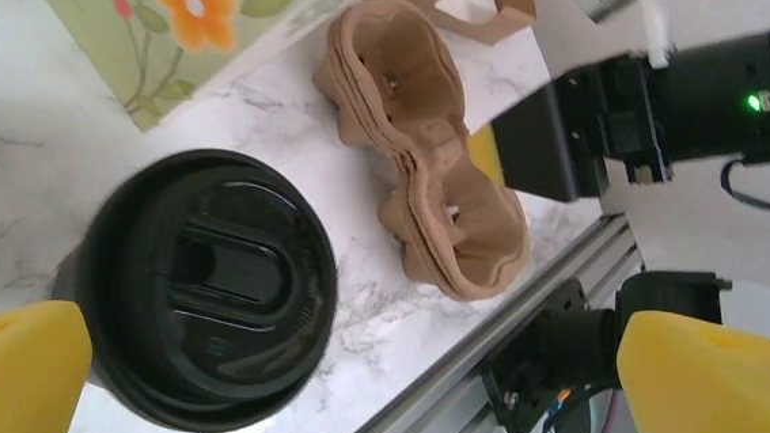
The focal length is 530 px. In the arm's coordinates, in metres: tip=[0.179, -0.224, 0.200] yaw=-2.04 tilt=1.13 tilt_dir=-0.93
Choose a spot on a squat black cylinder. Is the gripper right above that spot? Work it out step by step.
Squat black cylinder: pixel (198, 276)
Where the gripper would land: (183, 355)
Offset right in the picture ~ 0.001 m
Offset up in the picture ~ 0.022 m
Picture right, in the arm's axes = (cos(yaw), sin(yaw)) = (cos(-2.04), sin(-2.04)) = (-0.452, -0.892)
Picture up, in the arm's axes = (-sin(yaw), cos(yaw)) = (0.892, -0.452)
Move = offset right * picture right + offset up * picture up = 0.001 * (-0.452, -0.892) + 0.022 * (0.892, -0.452) = (0.019, -0.011) m
Target = tip + move = (0.179, -0.224) + (0.019, -0.011) = (0.198, -0.235) m
Length of the move = sqrt(0.019**2 + (-0.011)**2) = 0.022 m
Lined up (within 0.02 m)? 0.022 >= 0.02, so no
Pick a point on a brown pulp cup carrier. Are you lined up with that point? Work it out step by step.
Brown pulp cup carrier: pixel (389, 76)
Where the gripper would land: (183, 355)
Offset right in the picture ~ 0.184 m
Offset up in the picture ~ 0.220 m
Picture right, in the arm's axes = (cos(yaw), sin(yaw)) = (cos(-2.04), sin(-2.04)) = (-0.452, -0.892)
Picture up, in the arm's axes = (-sin(yaw), cos(yaw)) = (0.892, -0.452)
Move = offset right * picture right + offset up * picture up = 0.184 * (-0.452, -0.892) + 0.220 * (0.892, -0.452) = (0.113, -0.264) m
Target = tip + move = (0.179, -0.224) + (0.113, -0.264) = (0.292, -0.488) m
Length of the move = sqrt(0.113**2 + (-0.264)**2) = 0.287 m
Lined up (within 0.02 m)? 0.287 >= 0.02, so no
